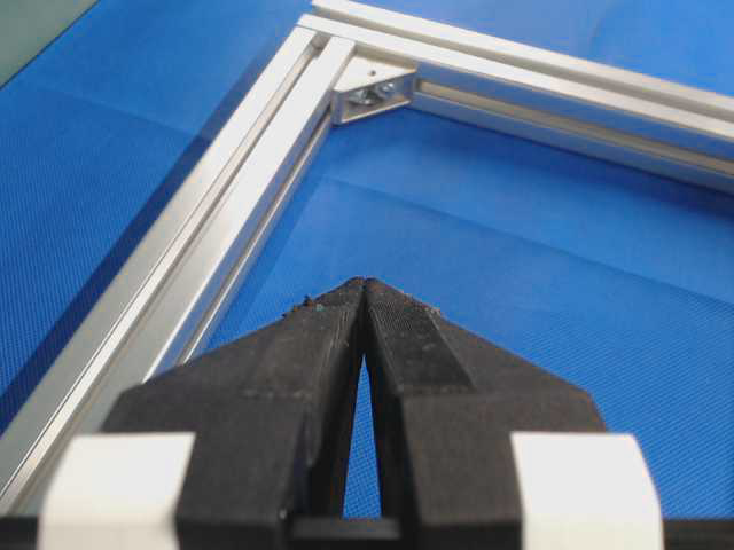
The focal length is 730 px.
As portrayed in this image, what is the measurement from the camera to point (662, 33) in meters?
0.40

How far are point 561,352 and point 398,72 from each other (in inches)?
5.78

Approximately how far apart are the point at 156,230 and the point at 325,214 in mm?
71

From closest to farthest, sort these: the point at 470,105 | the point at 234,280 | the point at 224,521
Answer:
the point at 224,521, the point at 234,280, the point at 470,105

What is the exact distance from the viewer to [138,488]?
6.5cm

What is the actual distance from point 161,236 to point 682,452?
19.5 cm

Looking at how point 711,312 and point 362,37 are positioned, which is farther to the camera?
point 362,37

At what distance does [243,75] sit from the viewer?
356 mm

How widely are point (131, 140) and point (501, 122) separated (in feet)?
0.55

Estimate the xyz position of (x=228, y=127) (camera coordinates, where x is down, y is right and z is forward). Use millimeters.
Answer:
(-59, -51, 300)

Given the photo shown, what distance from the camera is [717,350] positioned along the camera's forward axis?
27.1 centimetres

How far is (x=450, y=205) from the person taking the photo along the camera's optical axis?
0.31 meters

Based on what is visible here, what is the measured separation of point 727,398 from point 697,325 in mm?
31

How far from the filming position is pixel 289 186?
11.90 inches

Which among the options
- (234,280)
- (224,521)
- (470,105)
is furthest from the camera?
(470,105)

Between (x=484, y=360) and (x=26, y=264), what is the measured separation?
0.23 m

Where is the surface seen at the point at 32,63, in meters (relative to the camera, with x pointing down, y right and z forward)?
(-0.100, -0.155, 0.352)

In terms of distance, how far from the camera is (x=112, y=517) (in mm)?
63

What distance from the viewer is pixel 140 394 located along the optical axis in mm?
77

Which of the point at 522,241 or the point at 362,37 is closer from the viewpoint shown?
the point at 522,241

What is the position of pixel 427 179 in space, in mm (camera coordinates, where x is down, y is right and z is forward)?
(-40, 32, 318)

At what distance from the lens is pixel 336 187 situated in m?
0.31

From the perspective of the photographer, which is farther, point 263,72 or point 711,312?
point 263,72
